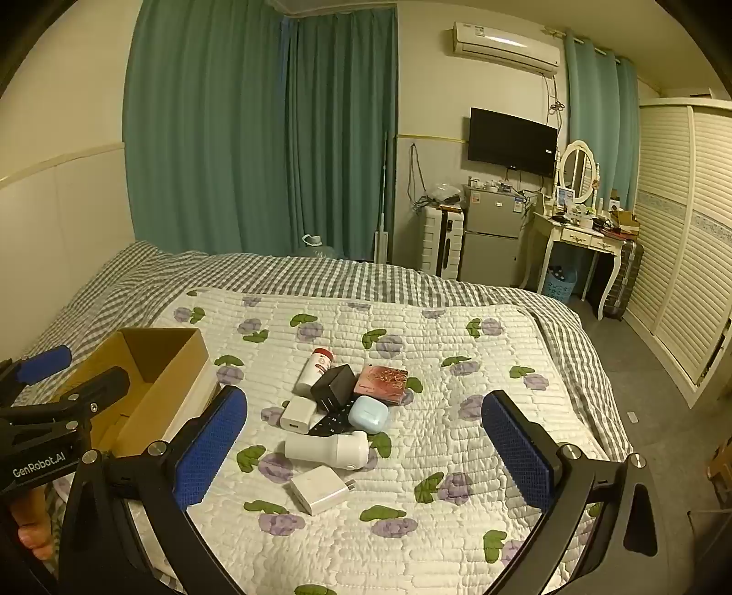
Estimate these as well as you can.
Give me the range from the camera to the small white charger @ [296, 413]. I'd estimate 0.350 metres.
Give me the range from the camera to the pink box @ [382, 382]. I'd estimate 0.401 metres.
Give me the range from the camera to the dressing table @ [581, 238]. I'd estimate 1.489 metres.
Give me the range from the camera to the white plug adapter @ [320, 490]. I'd estimate 0.254 metres.
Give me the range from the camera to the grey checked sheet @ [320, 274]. I'd estimate 0.629 metres.
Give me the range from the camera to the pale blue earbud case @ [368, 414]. I'd estimate 0.343 metres.
